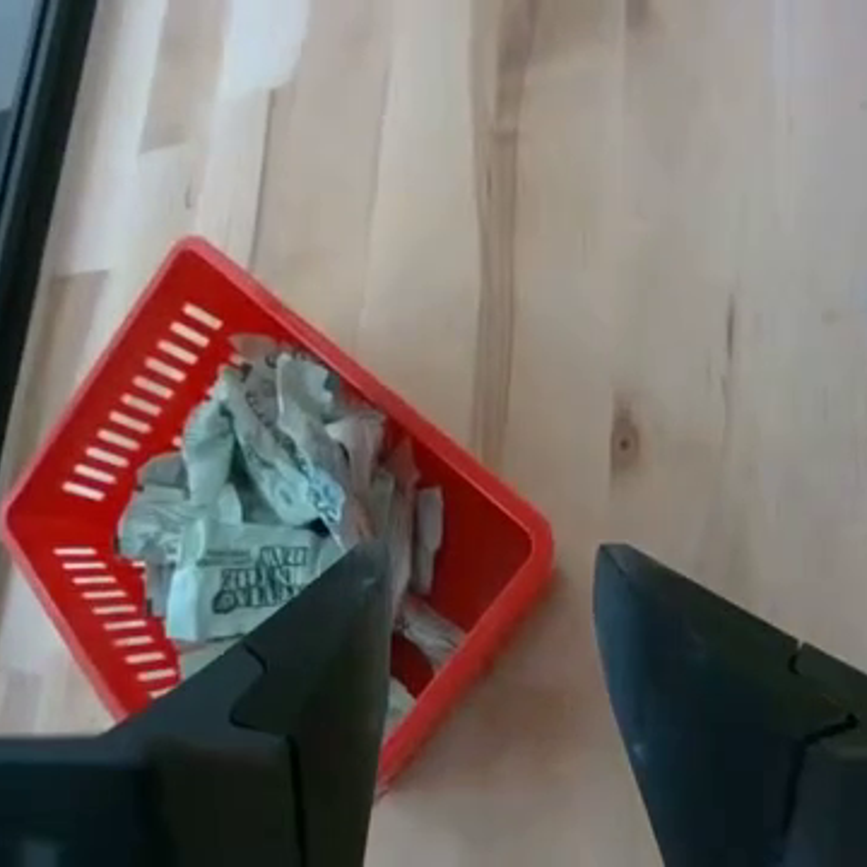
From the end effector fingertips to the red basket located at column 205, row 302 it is 16.8cm.
